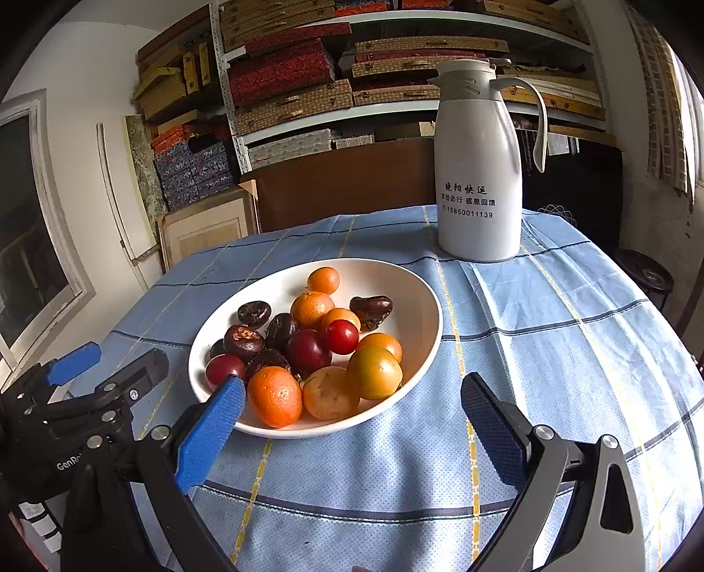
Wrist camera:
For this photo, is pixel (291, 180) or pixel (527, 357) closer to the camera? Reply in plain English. Pixel (527, 357), by the look of it.
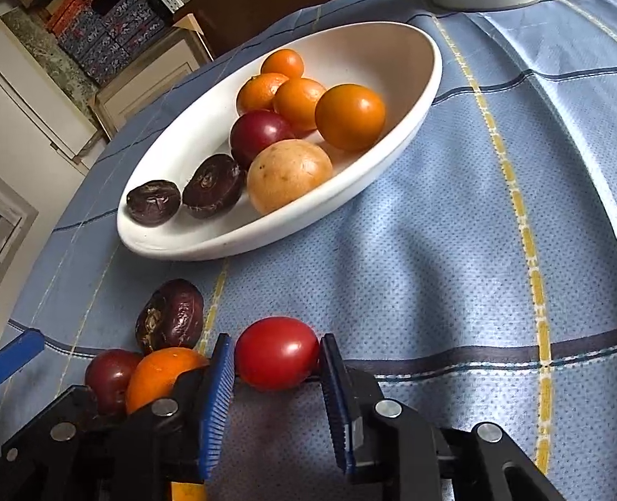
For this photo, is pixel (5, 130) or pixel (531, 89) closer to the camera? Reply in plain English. Pixel (531, 89), by the look of it.
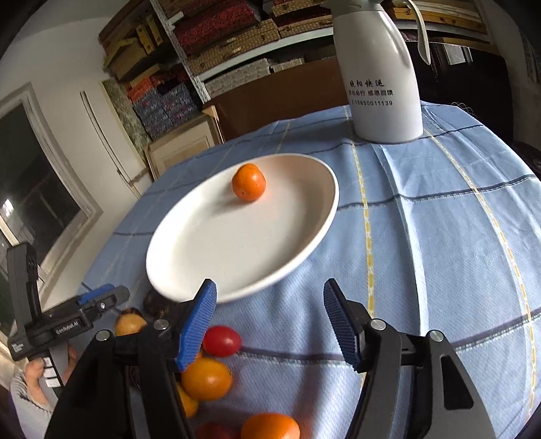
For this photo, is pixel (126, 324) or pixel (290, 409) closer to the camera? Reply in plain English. Pixel (290, 409), by the look of it.
